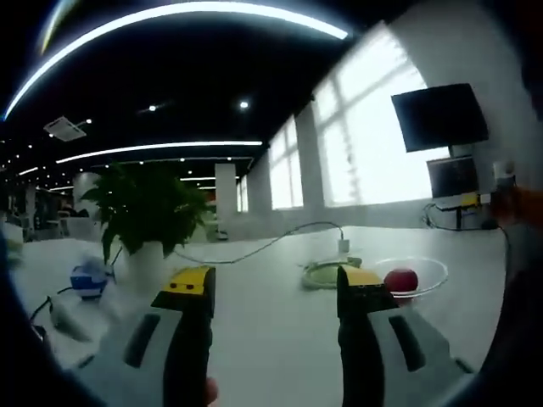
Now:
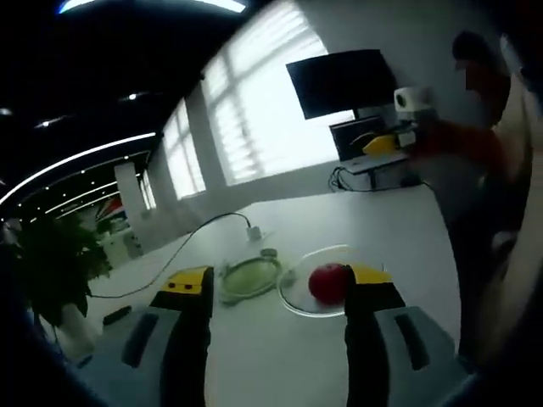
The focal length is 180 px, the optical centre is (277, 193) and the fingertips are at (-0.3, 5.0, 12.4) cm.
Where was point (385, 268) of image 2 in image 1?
[444, 285]
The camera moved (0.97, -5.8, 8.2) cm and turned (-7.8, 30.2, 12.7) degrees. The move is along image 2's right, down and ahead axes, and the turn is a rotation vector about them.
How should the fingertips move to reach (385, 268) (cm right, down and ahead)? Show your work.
In image 1: (444, 285)
Lens distortion: too large to triangulate
Depth by eye ≈ 27.1 cm
Right of the camera ≈ 20.3 cm
Down from the camera ≈ 14.0 cm
Offset = (right, down, depth) - fingertips = (20.3, 14.0, 27.1) - (-0.3, 5.0, 12.4) = (20.6, 9.0, 14.7) cm
Would the fingertips close on that exact spot? no
